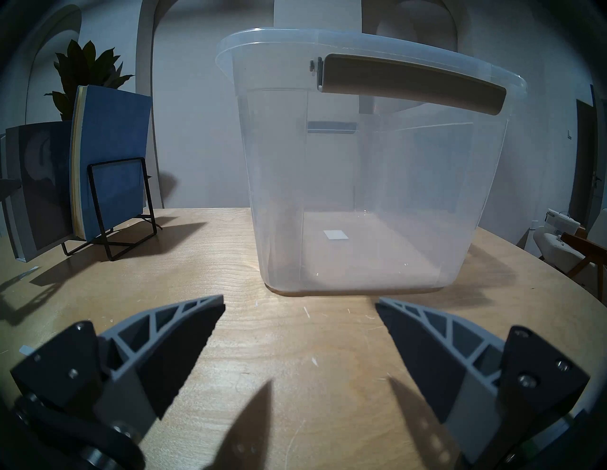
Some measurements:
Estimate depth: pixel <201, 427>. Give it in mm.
Somewhere near 115 millimeters.
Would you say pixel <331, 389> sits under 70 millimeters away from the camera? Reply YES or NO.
NO
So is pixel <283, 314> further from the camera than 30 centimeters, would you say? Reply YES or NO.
NO
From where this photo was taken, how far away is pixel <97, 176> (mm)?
About 292 millimeters.
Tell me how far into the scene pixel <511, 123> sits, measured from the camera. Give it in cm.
137.0 centimeters or so.
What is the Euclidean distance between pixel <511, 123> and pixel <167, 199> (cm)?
I'd say 254.9 centimeters.
